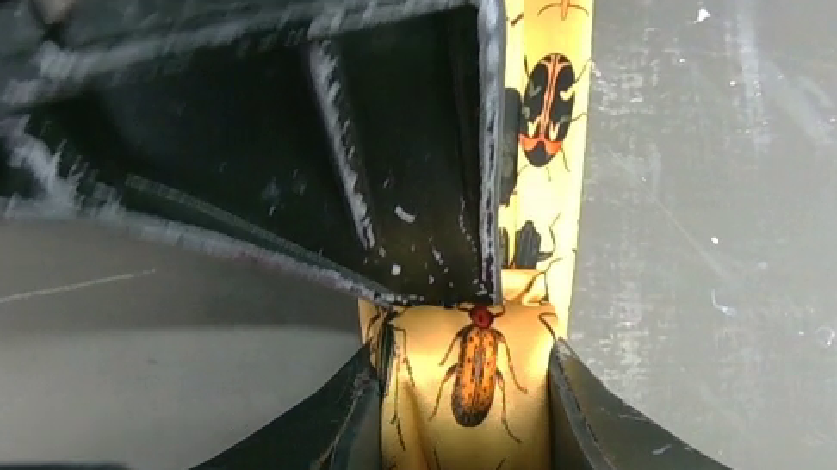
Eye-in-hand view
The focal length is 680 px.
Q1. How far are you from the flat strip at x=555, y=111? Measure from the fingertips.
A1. ~5.8 cm

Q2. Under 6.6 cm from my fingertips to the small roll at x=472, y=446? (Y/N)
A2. Y

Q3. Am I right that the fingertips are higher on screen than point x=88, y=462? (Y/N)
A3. Y

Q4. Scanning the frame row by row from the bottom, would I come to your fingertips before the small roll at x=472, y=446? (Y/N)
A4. N

